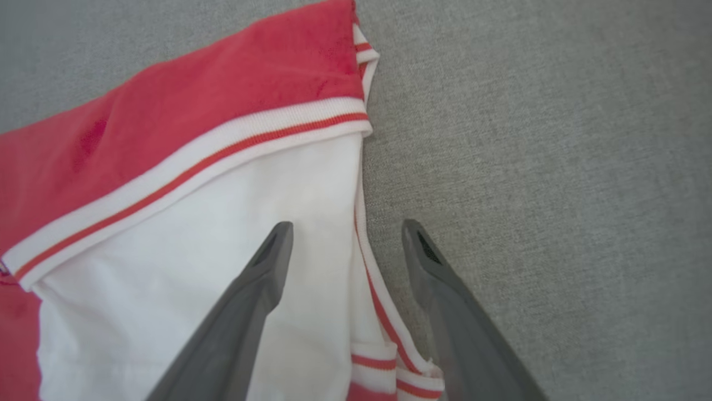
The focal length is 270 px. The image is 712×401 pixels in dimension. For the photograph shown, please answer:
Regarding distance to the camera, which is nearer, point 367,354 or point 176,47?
point 367,354

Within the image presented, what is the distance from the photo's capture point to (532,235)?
112 millimetres

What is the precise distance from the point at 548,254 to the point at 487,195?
0.03 meters

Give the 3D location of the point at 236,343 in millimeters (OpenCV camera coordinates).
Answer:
(-29, 29, 65)

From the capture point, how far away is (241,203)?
0.12 m

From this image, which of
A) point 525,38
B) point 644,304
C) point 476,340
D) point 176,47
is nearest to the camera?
point 476,340

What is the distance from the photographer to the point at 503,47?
0.12 meters

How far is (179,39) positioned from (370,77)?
4.66 inches

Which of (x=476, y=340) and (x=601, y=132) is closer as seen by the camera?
(x=476, y=340)

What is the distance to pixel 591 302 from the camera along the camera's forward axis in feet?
0.35

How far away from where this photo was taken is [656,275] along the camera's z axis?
104 millimetres

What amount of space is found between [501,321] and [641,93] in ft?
0.38

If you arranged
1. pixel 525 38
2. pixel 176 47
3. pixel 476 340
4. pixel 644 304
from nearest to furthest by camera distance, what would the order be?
pixel 476 340 < pixel 644 304 < pixel 525 38 < pixel 176 47

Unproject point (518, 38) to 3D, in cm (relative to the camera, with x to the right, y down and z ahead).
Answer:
(7.5, -8.5, 12.4)

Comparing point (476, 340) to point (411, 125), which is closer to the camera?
point (476, 340)

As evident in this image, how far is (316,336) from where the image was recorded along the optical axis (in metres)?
0.11

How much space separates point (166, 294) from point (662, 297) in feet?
0.67

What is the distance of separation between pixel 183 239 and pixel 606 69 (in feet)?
0.66

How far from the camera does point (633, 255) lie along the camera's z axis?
0.11 m

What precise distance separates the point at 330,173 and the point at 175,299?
8.6 centimetres

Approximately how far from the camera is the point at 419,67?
0.419 feet

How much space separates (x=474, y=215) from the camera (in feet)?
0.38

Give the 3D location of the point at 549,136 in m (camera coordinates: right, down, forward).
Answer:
(0.083, -0.036, 0.115)
